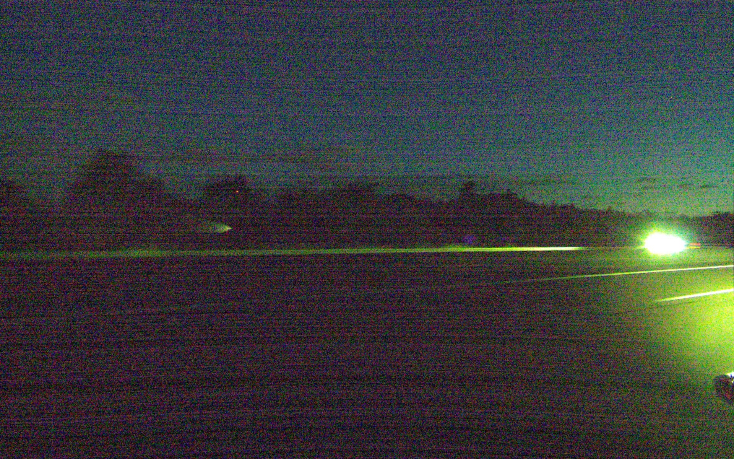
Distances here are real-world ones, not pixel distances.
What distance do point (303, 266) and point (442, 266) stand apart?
16.7 feet

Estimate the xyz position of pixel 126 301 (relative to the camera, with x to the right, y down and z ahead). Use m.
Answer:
(-4.80, 1.30, 7.42)

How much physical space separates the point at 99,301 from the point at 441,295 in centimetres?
711

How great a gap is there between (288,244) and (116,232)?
12.1 metres

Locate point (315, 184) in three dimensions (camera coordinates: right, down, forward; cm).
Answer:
(-521, -436, 3608)

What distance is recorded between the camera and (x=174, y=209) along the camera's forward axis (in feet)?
112

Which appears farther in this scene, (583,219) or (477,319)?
(583,219)

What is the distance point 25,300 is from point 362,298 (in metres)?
6.65

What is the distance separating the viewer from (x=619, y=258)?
18929mm

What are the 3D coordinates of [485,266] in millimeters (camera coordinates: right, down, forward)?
(4317, 1234, 14038)

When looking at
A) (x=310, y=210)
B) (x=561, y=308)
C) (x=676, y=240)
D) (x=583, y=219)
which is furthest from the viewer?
(x=583, y=219)

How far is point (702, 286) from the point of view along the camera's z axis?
11.3 m

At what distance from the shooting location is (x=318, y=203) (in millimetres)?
34452

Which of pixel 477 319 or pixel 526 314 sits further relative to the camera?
pixel 526 314

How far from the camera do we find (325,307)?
23.6 feet

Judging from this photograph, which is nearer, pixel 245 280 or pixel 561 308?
pixel 561 308

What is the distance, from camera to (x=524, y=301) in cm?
820

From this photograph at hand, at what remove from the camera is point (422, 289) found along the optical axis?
31.5 ft

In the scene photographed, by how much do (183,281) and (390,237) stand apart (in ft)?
101

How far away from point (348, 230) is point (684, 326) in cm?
3070

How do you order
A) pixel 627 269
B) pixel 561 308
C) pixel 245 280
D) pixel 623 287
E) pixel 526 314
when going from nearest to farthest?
pixel 526 314 → pixel 561 308 → pixel 245 280 → pixel 623 287 → pixel 627 269

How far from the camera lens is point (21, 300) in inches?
289

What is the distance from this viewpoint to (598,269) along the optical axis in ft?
53.7
